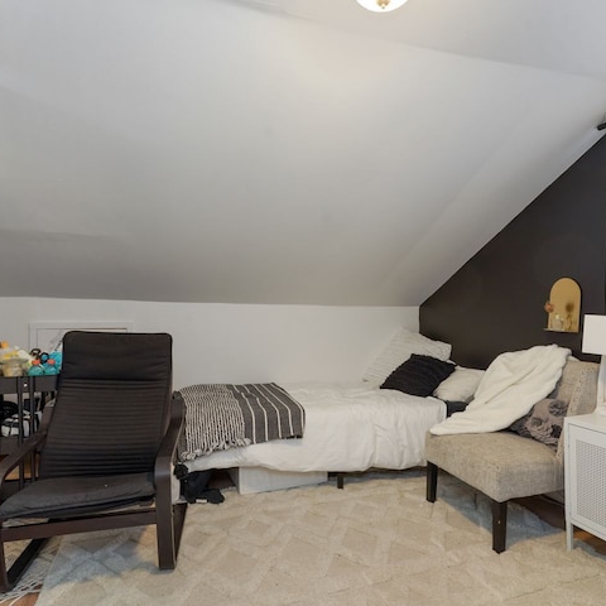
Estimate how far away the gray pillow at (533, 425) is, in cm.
269.5
